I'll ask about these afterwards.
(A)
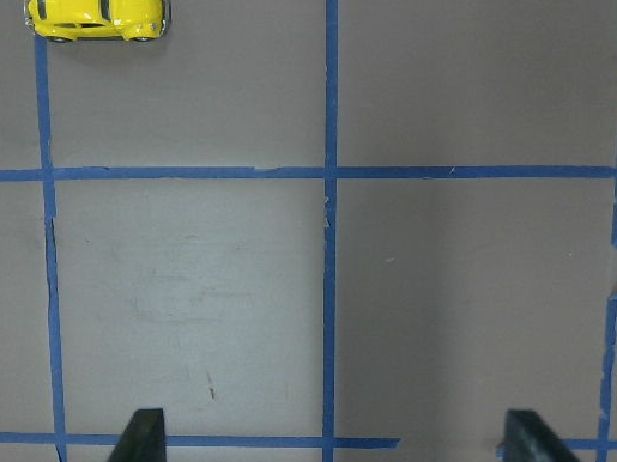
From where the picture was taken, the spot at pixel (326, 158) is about 468 millimetres away.
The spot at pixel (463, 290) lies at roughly 485 millimetres from the camera.
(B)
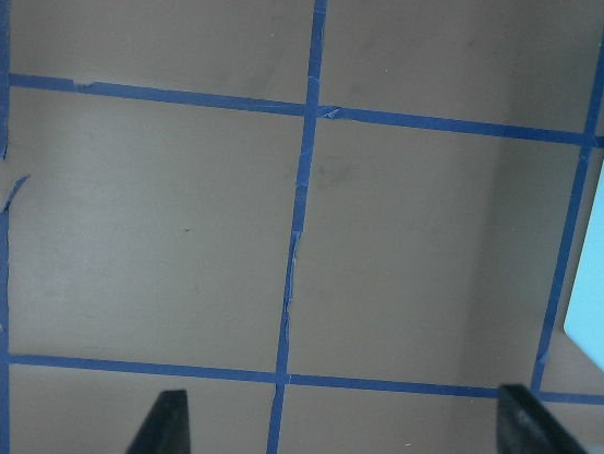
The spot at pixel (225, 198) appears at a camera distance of 428 millimetres.
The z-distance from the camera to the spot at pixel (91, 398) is 465 millimetres.
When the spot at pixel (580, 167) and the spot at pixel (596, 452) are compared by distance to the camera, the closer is the spot at pixel (580, 167).
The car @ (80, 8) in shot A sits 418 millimetres from the camera.
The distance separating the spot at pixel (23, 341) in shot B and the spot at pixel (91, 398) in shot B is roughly 79 millimetres.
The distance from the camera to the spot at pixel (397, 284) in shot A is 483 millimetres.
